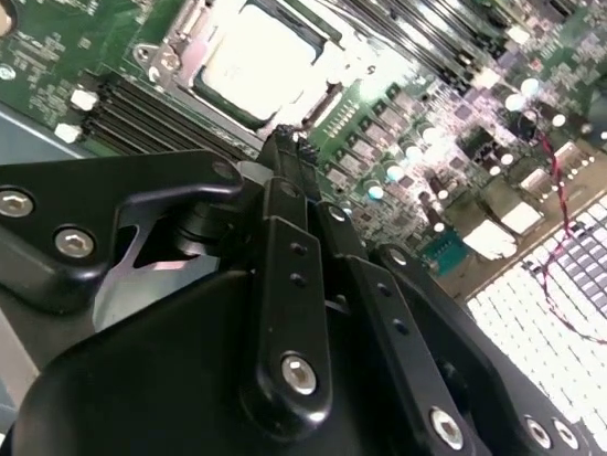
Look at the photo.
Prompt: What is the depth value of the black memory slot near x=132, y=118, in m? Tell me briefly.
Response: 0.222 m or so.

